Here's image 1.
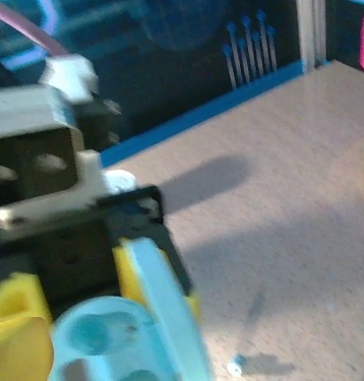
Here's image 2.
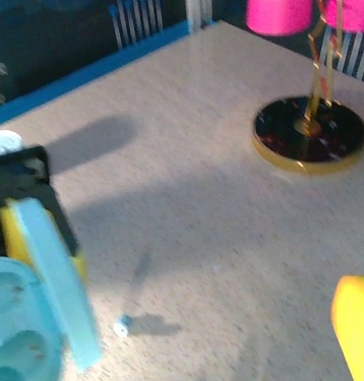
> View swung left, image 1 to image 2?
No.
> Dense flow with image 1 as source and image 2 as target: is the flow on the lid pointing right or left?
Left.
